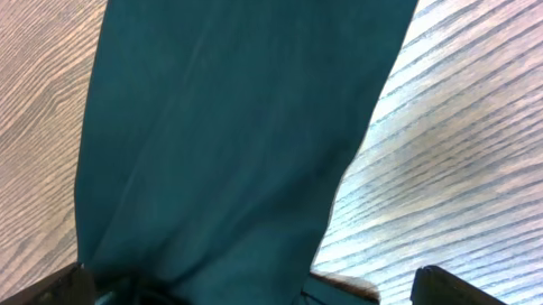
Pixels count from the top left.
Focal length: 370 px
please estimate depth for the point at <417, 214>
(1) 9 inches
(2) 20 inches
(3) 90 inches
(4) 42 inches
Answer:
1
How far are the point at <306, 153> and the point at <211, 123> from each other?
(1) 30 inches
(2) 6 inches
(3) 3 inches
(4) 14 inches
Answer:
3
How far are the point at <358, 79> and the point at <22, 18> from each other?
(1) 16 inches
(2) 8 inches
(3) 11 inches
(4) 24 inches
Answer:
3
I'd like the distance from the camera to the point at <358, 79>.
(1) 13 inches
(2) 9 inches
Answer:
2
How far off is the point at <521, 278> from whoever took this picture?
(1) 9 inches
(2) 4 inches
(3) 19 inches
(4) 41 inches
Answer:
1
